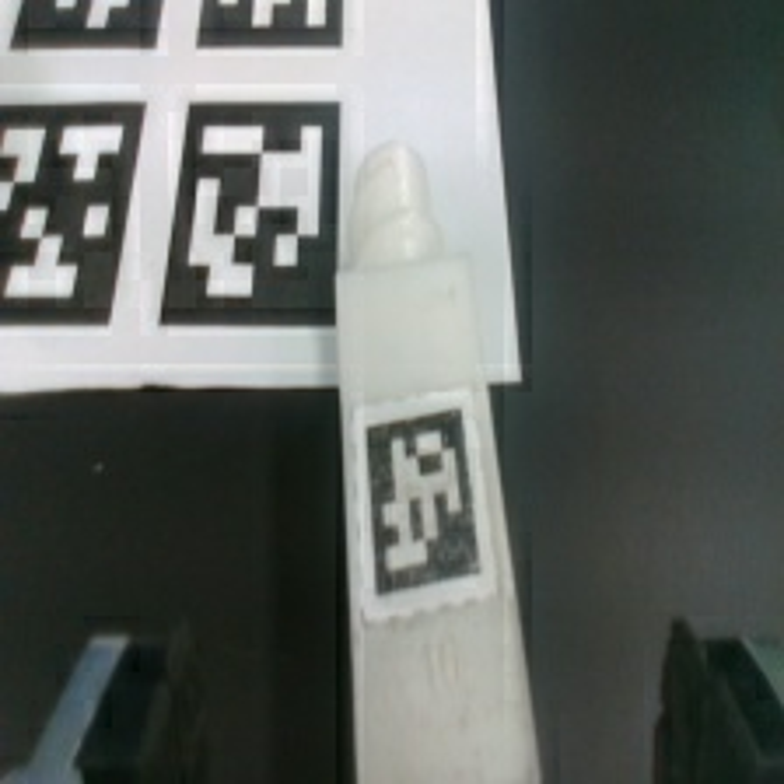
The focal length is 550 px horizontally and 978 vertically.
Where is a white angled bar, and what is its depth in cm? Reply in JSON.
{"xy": [442, 694], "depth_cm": 9.5}
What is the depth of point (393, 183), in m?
0.13
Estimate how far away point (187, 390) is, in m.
0.15
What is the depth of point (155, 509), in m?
0.14
